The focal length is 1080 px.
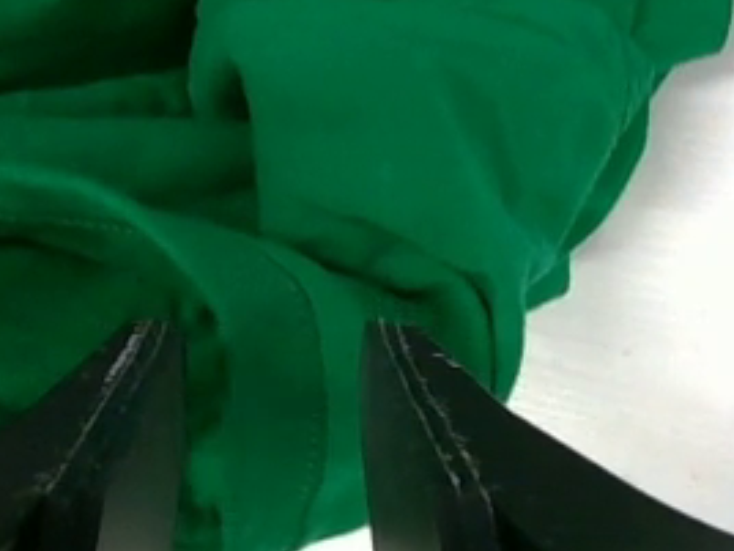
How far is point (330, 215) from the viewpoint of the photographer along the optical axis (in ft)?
0.603

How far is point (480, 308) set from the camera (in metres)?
0.190

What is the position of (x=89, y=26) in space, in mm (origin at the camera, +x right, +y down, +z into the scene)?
(-61, -55, 231)

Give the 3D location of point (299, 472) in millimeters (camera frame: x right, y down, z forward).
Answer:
(-10, 29, 163)

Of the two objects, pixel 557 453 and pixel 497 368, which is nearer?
pixel 557 453

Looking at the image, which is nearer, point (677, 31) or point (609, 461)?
point (677, 31)

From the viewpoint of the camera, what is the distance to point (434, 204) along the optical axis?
0.184 m

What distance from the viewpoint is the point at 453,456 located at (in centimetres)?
9.9

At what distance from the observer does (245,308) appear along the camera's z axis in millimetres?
153

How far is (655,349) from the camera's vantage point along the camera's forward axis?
0.886 feet

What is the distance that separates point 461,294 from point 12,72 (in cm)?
10.9

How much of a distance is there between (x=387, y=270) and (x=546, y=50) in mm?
52

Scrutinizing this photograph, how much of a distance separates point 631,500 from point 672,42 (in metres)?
0.165

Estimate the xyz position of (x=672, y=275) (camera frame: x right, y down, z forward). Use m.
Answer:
(0.072, 0.000, 0.265)

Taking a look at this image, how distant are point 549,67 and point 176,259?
0.277 ft

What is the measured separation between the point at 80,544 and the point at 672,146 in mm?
198

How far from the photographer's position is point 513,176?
195 mm

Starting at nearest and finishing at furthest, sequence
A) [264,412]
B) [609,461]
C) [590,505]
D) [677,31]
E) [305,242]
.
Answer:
[590,505], [264,412], [305,242], [677,31], [609,461]

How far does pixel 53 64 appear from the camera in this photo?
228mm

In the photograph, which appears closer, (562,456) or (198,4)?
(562,456)

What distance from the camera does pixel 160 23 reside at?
0.242 metres

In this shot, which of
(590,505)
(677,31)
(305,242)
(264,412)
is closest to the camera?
(590,505)
